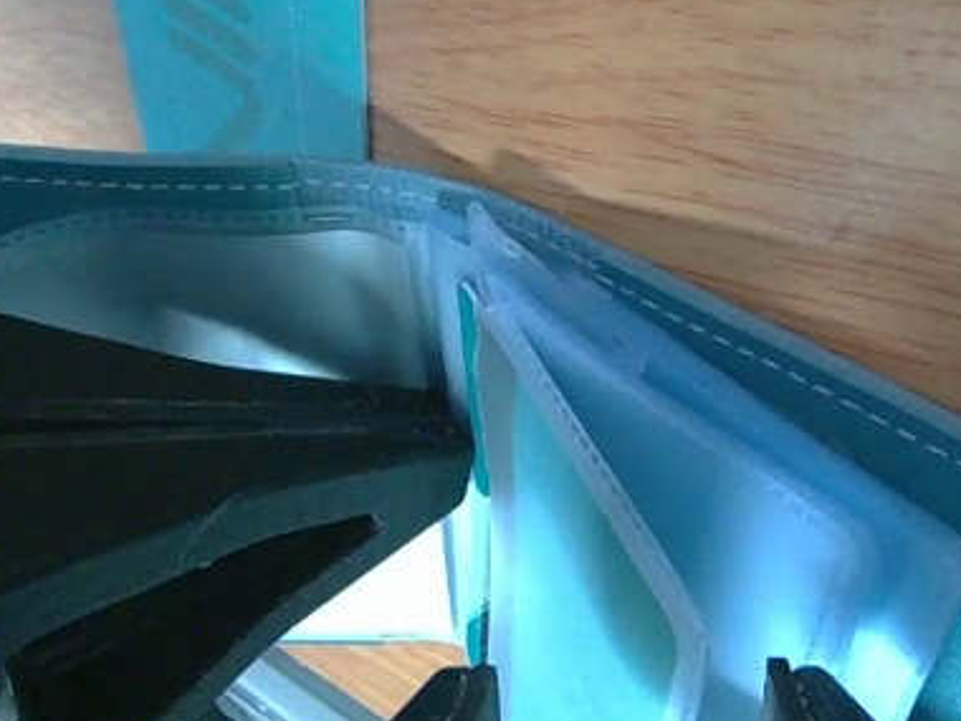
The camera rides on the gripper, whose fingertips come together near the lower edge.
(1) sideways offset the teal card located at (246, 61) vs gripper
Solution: left 5 centimeters
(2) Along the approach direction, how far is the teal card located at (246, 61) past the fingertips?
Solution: approx. 7 centimeters
